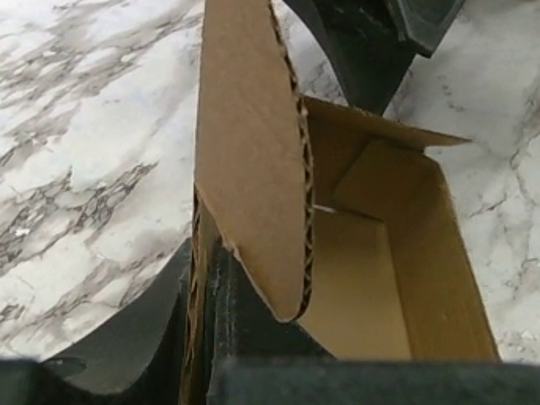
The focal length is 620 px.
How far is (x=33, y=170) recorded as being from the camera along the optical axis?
0.401 meters

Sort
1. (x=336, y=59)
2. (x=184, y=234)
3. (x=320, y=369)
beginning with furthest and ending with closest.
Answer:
(x=184, y=234), (x=336, y=59), (x=320, y=369)

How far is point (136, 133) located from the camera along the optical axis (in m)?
0.419

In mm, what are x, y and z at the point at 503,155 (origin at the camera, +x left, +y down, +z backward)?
(-140, -29, -375)

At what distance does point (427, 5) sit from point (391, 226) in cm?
12.0

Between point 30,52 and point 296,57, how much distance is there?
22.7 cm

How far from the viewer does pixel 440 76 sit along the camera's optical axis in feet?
1.431

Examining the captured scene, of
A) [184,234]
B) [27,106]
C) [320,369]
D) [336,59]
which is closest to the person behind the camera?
[320,369]

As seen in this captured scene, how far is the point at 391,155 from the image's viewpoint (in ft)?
1.012

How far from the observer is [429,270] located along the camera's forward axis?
0.287 m

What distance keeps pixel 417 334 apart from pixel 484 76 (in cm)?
22.5

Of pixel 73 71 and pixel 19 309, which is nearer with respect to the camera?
pixel 19 309

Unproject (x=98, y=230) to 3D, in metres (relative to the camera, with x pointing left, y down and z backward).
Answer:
(0.101, 0.016, -0.359)

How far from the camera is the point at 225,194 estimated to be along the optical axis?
130 millimetres

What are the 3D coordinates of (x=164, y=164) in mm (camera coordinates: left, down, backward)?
(68, -24, -395)

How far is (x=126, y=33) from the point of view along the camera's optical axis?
0.516 meters

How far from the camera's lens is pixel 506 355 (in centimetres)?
28.6

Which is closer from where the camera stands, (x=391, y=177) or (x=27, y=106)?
(x=391, y=177)

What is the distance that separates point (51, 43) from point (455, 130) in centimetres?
34.1

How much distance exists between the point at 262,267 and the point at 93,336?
4.2 cm

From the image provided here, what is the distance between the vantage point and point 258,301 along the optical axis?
0.102 metres

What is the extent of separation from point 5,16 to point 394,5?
440mm

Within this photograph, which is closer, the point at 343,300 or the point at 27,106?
the point at 343,300
